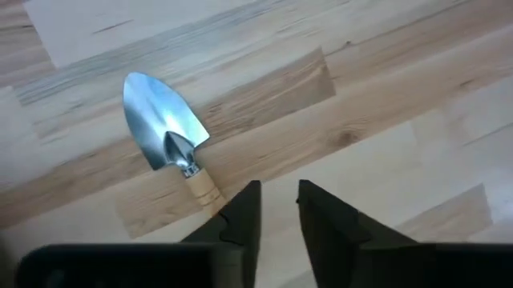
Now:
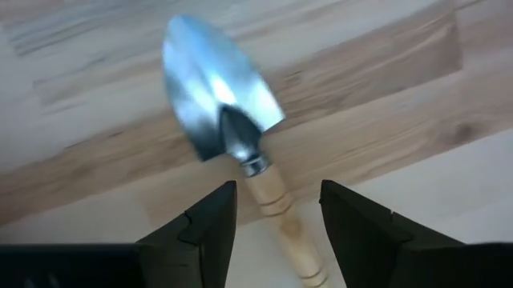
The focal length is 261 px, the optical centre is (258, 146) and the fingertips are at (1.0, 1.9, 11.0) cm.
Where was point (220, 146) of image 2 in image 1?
[167, 158]
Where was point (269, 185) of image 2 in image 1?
[200, 183]
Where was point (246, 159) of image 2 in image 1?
[186, 166]
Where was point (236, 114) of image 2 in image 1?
[175, 136]
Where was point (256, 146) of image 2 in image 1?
[191, 157]
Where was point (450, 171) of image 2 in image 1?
[340, 166]
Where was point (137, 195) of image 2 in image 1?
[109, 198]
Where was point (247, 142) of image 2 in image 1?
[185, 154]
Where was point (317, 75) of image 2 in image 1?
[232, 105]
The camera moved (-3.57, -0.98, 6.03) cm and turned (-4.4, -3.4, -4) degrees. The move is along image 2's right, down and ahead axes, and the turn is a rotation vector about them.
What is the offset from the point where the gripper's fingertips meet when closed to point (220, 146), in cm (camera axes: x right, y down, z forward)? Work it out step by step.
In image 1: (167, 158)
Lens distortion: small
Without the rotation = (167, 158) rotated by (4.4, 3.4, 4) degrees = (184, 132)
Disparity in x = 184 - 220 = -36 px
Pixels from centre = 184 - 258 = -74 px
Depth = (focal length * move right - pixels from centre * move ahead) / disparity = (261 * (-3.57) - (-74) * 6.03) / (-36) = (-931.77 - (-446.22)) / (-36) = -485.55 / (-36) = 13.5 cm
Right of the camera = (x - centre x) * depth / focal length = (220 - 258) * 13.5 / 261 = -2.0 cm
Down from the camera = (y - centre y) * depth / focal length = (146 - 146) * 13.5 / 261 = 0.0 cm
Offset = (right, down, depth) - fingertips = (-2.0, 0.0, 13.5) - (1.0, 1.9, 11.0) = (-3.0, -1.9, 2.5) cm
Would closing now pinch that exact spot? no
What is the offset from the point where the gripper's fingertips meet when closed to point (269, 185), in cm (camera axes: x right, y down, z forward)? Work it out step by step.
In image 1: (200, 183)
Lens distortion: small
Without the rotation = (200, 183) rotated by (4.4, 3.4, 4) degrees = (215, 159)
Disparity in x = 215 - 269 = -54 px
Pixels from centre = 215 - 258 = -43 px
Depth = (focal length * move right - pixels from centre * move ahead) / disparity = (261 * (-3.57) - (-43) * 6.03) / (-54) = (-931.77 - (-259.29)) / (-54) = -672.48 / (-54) = 12.5 cm
Right of the camera = (x - centre x) * depth / focal length = (269 - 258) * 12.5 / 261 = 0.5 cm
Down from the camera = (y - centre y) * depth / focal length = (185 - 146) * 12.5 / 261 = 1.9 cm
Offset = (right, down, depth) - fingertips = (0.5, 1.9, 12.5) - (1.0, 1.9, 11.0) = (-0.5, 0.0, 1.5) cm
Would closing now pinch that exact spot? maybe
